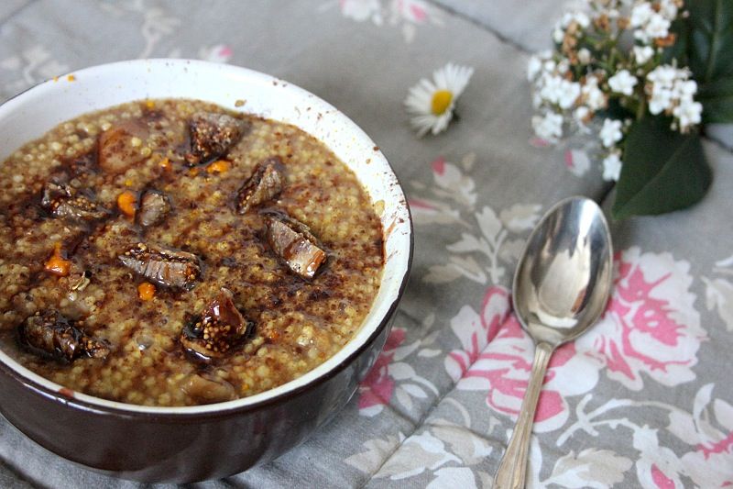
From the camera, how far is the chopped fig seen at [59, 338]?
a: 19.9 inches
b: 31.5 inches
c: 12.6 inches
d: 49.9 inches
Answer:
c
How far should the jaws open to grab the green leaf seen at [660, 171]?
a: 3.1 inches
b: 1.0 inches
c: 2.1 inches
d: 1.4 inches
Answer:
d
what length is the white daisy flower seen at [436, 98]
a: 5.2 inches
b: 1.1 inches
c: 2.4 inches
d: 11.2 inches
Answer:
b
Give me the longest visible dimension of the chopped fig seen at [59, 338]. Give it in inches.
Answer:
1.0 inches.
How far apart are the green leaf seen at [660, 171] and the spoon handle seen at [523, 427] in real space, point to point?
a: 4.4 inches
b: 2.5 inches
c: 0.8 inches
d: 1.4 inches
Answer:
a
